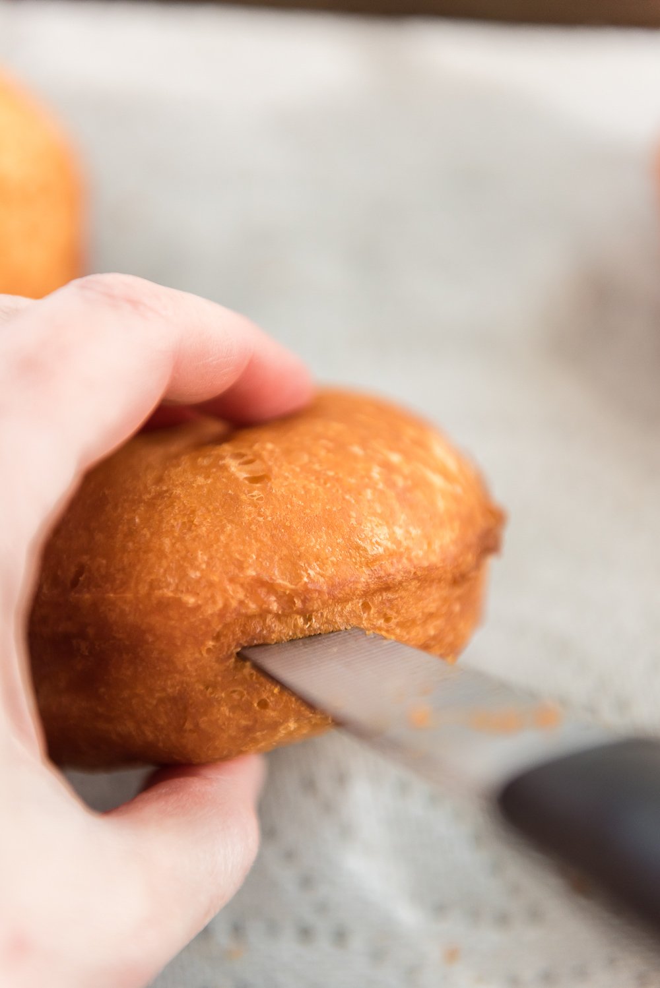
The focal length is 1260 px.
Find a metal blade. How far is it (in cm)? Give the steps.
Position in the image: (425, 708)
Endpoints: (244, 649), (608, 738)
Size in pixels = sqrt((608 - 244)^2 + (738 - 649)^2) = 375 px
Physical size: about 5.7 cm
Distance from the camera = focal length * physical size / size in pixels = 1260 * 5.7 / 375 = 19.2 cm
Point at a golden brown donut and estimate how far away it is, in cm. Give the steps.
Position in the image: (247, 573)
Endpoints: (33, 676), (472, 466)
Size in pixels = sqrt((472 - 33)^2 + (676 - 466)^2) = 487 px
Physical size: about 7.9 cm
Distance from the camera = focal length * physical size / size in pixels = 1260 * 7.9 / 487 = 20.4 cm
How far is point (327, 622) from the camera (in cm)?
20.0
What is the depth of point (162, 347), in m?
0.19
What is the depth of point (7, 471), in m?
0.17
